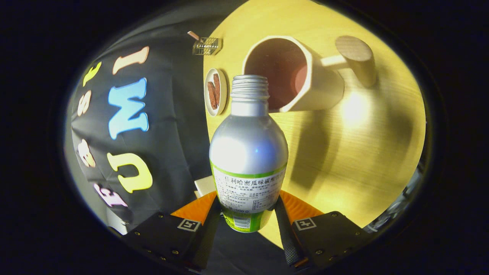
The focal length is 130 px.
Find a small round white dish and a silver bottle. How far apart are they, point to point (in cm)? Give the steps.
Small round white dish: pixel (216, 91), depth ≈ 41.9 cm
Silver bottle: pixel (248, 152), depth ≈ 7.6 cm
Gap in the image plane ≈ 25.3 cm
Depth gap = 41.9 - 7.6 = 34.3 cm
Straight-line distance = √(gap in the image plane² + depth gap²) = √(25.3² + 34.3²) = 42.6 cm
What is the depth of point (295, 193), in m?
0.26
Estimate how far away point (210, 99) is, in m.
0.48
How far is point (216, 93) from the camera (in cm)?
42.1
